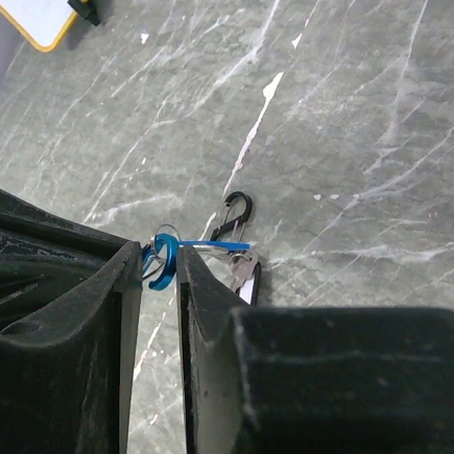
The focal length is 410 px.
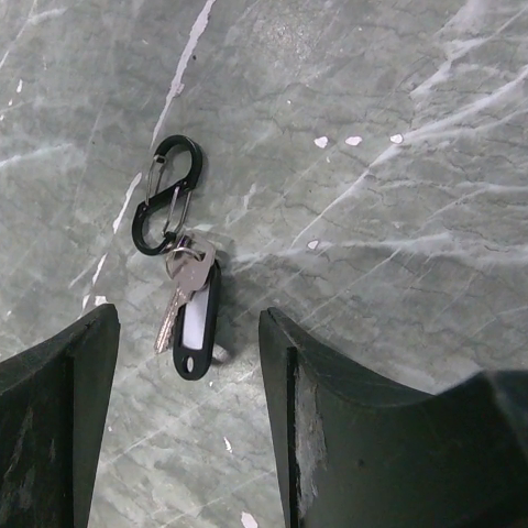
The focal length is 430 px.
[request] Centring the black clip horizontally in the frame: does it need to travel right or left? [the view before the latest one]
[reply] right
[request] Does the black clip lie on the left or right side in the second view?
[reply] left
